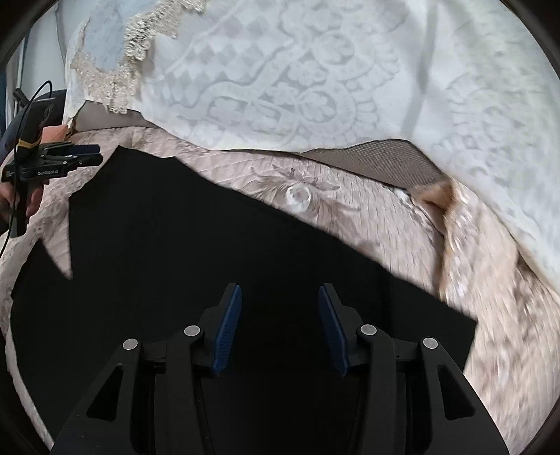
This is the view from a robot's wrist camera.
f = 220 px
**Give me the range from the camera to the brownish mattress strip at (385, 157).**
It's roughly 19 cm from the lens.

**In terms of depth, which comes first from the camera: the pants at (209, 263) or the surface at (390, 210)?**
The pants at (209, 263) is nearer the lens.

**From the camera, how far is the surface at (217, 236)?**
Roughly 17 cm.

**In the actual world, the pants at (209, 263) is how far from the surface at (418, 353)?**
It comes to 15 cm.

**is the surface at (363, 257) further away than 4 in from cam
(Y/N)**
Y

